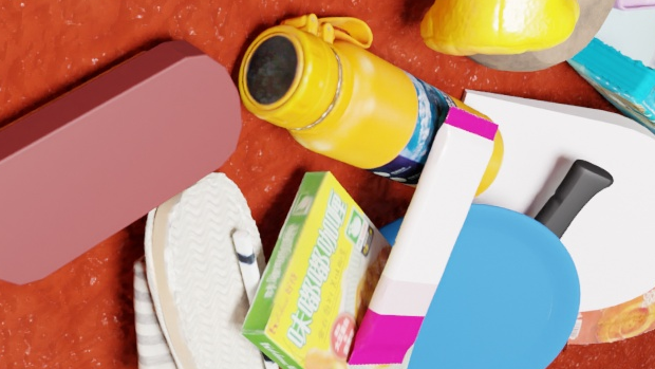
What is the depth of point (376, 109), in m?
0.651
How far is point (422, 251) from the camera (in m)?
0.694
